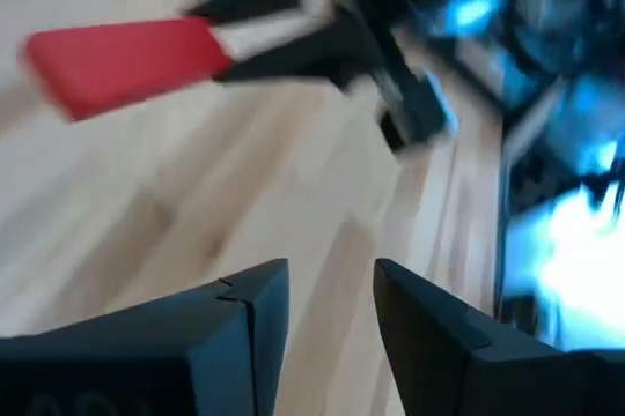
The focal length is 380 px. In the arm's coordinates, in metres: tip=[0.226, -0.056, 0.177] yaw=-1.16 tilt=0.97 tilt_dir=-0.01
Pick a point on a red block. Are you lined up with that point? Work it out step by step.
Red block: at (107, 65)
Spot straight below the gripper: (168, 355)
Error right in the image: about -0.074 m
Error up in the image: about 0.075 m
Image right, in the arm's axes = (cos(yaw), sin(yaw)) = (cos(-1.16), sin(-1.16)) = (0.399, -0.917)
Image up, in the arm's axes = (-sin(yaw), cos(yaw)) = (0.917, 0.399)
Move = error right * image right + error up * image up = -0.074 * (0.399, -0.917) + 0.075 * (0.917, 0.399) = (0.039, 0.098) m
New position = tip + move = (0.226, -0.056) + (0.039, 0.098) = (0.265, 0.042) m
Distance to move = sqrt(0.039^2 + 0.098^2) = 0.105 m
Lined up (within 0.02 m)? 0.105 >= 0.02, so no
